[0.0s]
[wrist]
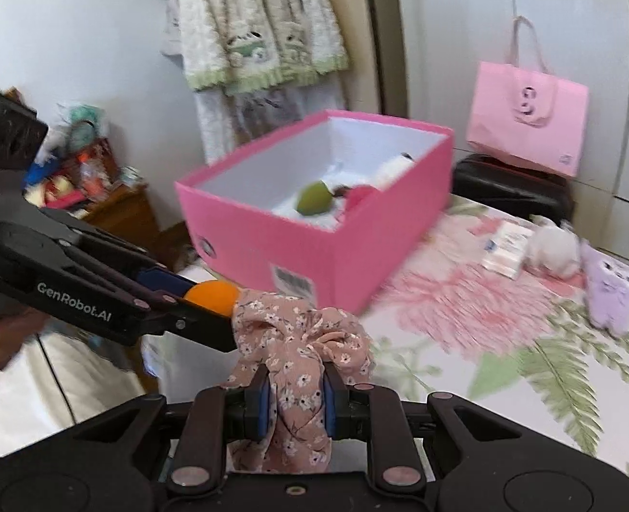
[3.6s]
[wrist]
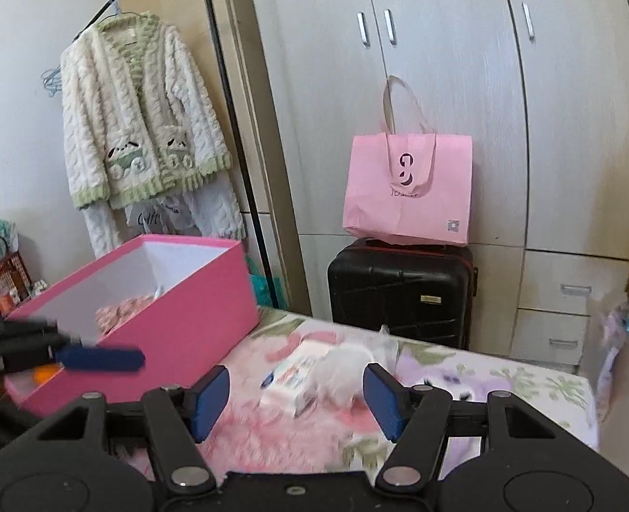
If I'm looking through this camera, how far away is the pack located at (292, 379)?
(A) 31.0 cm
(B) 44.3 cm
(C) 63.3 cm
(A)
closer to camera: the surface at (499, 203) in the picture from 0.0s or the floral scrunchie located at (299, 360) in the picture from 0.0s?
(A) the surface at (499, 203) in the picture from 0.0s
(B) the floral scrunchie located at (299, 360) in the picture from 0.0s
(B)
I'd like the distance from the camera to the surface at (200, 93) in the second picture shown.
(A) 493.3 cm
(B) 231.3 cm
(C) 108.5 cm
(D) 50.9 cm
(C)
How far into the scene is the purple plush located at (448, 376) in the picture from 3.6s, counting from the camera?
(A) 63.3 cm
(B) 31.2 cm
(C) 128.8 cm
(B)
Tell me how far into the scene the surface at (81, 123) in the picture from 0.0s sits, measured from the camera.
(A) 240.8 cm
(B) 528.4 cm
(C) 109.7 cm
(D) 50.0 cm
(C)
